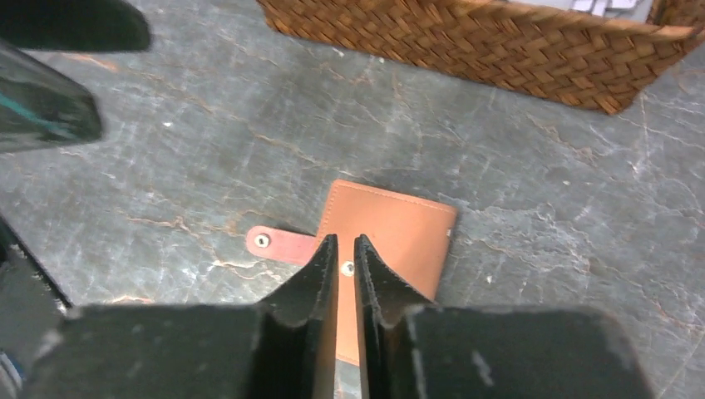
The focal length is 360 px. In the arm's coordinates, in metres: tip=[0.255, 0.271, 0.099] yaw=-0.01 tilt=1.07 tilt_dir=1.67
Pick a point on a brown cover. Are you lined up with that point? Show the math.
Brown cover: at (405, 222)
Spot straight below the gripper: (377, 249)
Error right in the image ≈ 0.020 m
Error up in the image ≈ 0.014 m
Image right, in the arm's axes = (cos(yaw), sin(yaw)) = (cos(-0.01), sin(-0.01)) = (1.000, -0.010)
Image up, in the arm's axes = (-sin(yaw), cos(yaw)) = (0.010, 1.000)
Move = error right × image right + error up × image up = 0.020 × (1.000, -0.010) + 0.014 × (0.010, 1.000) = (0.020, 0.014) m
Goal = tip + move = (0.255, 0.271) + (0.020, 0.014) = (0.275, 0.285) m
Distance to move = √(0.020² + 0.014²) = 0.024 m
Lined up (within 0.02 m)? 0.024 ≥ 0.02, so no
